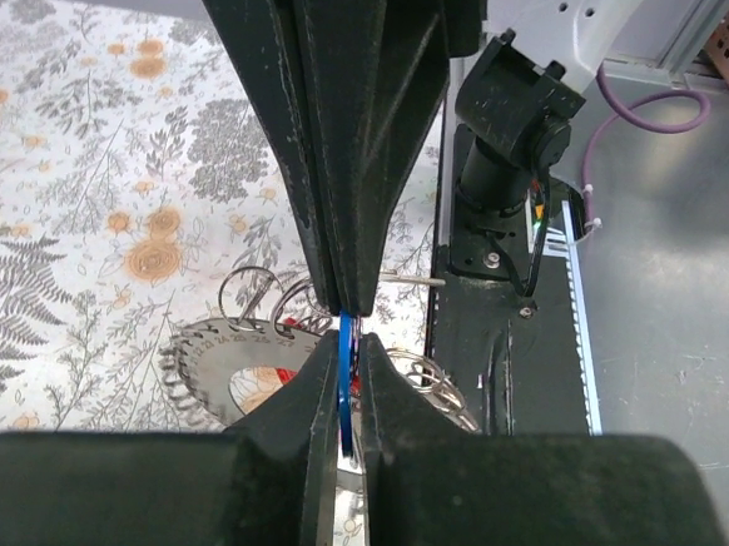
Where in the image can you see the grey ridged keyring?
(208, 381)

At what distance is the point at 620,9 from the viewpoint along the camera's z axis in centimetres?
32.6

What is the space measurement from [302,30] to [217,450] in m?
0.085

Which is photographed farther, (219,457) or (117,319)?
(117,319)

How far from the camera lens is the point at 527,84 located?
1.146ft

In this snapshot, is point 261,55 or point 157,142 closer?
point 261,55

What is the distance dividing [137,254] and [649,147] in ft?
1.817

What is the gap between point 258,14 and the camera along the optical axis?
0.095m

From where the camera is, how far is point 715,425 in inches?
14.46

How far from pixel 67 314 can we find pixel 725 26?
818 mm

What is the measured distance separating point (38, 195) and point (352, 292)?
1.444 feet

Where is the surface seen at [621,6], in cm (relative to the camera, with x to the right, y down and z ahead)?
(17.2, -17.7, 32.5)

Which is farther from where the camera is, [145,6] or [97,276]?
[145,6]

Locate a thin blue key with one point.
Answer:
[346,406]

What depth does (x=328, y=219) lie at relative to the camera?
0.372 ft

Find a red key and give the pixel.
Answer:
(287, 373)

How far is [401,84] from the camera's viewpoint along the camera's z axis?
0.120 metres

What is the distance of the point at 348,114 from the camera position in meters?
0.100

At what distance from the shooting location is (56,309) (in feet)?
1.230

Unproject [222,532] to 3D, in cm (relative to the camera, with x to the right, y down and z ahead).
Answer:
(-0.9, 1.7, 3.1)
